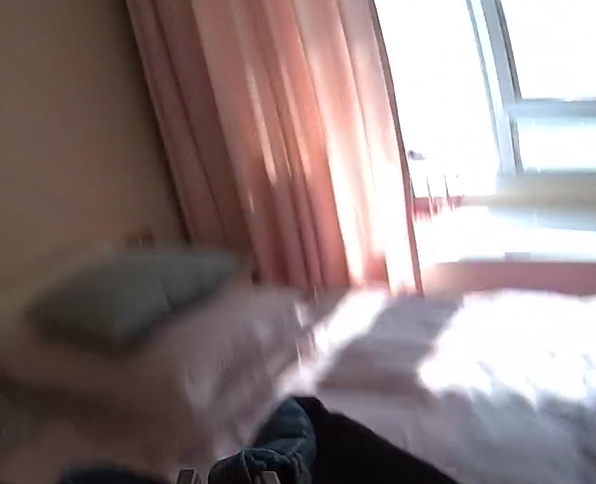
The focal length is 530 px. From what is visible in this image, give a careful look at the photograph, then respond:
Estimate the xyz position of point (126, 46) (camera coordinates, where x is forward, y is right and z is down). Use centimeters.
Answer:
(187.9, -63.6, -79.5)

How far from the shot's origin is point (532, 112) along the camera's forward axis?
6.907 ft

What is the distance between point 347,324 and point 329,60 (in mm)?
865

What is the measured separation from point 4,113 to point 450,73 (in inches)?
68.69

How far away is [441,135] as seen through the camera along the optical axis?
2.206 m

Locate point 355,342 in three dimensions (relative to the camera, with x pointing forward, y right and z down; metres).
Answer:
(1.353, 0.154, 0.261)

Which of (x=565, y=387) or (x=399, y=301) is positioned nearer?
(x=565, y=387)

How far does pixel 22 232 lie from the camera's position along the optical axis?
151.6 cm

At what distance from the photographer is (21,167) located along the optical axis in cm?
151.2

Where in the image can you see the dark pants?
(244,475)

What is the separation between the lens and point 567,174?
2.126 meters

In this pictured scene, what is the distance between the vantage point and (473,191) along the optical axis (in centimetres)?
223.7

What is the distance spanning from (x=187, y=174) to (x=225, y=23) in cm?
66.8

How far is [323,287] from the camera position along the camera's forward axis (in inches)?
72.03

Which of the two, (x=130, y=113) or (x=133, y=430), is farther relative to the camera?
(x=130, y=113)

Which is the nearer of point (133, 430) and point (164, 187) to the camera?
point (133, 430)

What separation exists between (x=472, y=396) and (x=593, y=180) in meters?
1.621

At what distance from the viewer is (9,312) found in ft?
4.807
